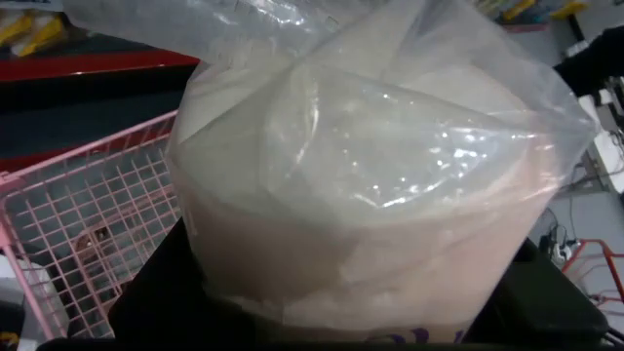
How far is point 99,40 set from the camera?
0.64 meters

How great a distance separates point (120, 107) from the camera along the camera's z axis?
990 mm

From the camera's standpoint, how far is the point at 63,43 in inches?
23.85

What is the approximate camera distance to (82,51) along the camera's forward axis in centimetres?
63.5

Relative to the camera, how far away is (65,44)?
609 mm

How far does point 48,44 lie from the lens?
1.952ft
